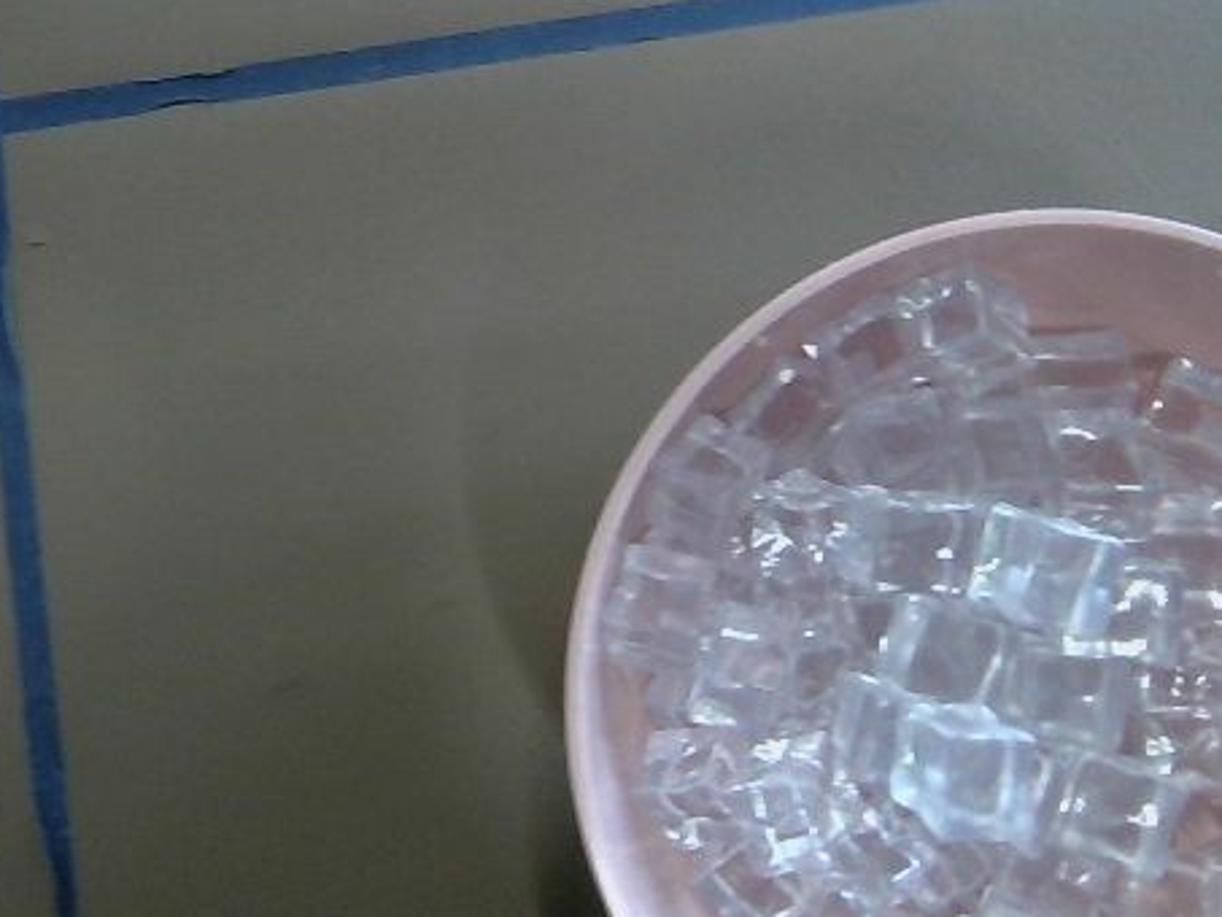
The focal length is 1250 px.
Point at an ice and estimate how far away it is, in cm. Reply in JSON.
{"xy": [964, 772], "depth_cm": 28.6}
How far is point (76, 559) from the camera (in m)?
0.354
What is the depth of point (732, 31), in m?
0.360
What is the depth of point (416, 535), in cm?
35.3
